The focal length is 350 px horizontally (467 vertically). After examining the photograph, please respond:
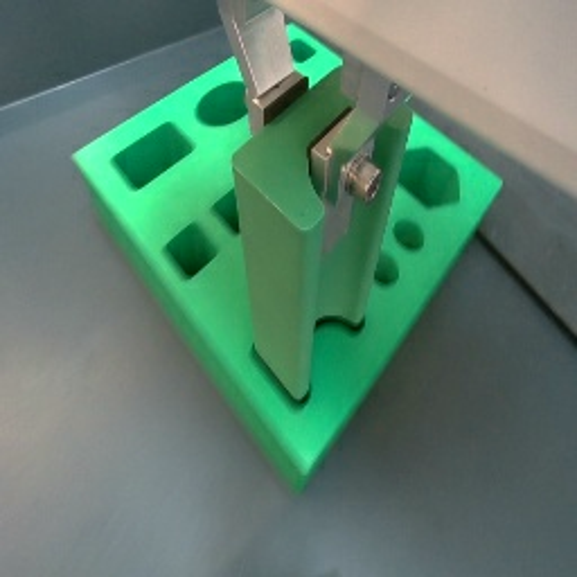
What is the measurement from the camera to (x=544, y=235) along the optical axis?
0.906 feet

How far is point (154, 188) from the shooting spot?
0.243 meters

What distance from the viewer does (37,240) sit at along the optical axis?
0.913ft

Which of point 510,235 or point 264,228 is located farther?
point 510,235

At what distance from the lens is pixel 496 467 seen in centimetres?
22.6

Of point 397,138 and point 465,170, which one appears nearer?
point 397,138

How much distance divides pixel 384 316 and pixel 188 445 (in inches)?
5.31

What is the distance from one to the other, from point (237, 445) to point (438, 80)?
0.639 ft

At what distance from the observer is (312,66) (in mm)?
320

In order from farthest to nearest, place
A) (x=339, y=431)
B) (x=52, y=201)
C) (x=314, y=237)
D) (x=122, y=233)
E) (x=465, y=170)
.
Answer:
(x=52, y=201), (x=465, y=170), (x=122, y=233), (x=339, y=431), (x=314, y=237)

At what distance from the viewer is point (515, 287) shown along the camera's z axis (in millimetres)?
291

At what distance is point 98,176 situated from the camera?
0.800 feet

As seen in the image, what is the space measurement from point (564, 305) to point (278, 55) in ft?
0.899

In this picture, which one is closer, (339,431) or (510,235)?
(339,431)

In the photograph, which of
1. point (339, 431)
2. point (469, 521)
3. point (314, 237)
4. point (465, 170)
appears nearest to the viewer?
point (314, 237)

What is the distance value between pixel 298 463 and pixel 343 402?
34mm

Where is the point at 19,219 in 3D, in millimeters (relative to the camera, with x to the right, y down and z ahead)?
(-216, -42, 286)

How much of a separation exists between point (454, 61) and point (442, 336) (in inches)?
8.98

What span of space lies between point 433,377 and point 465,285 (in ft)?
0.249

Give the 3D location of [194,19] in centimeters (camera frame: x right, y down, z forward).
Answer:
(-10.3, -23.8, 41.1)

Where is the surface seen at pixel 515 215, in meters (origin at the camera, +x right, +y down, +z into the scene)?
(0.193, -0.045, 0.288)

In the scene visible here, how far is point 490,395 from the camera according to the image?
0.813 feet

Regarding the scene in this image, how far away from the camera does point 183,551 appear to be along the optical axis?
0.194 metres
